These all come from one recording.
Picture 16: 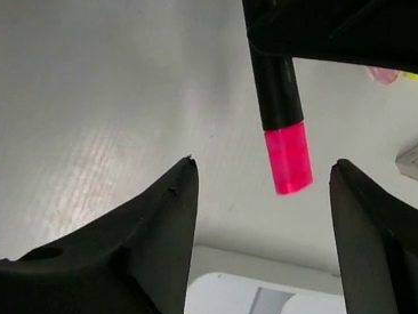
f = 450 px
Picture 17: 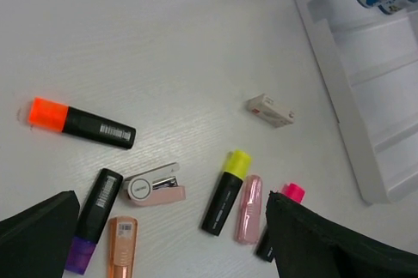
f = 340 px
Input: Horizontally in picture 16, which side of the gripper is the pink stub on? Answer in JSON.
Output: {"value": "right"}
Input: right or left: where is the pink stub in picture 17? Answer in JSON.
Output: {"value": "right"}
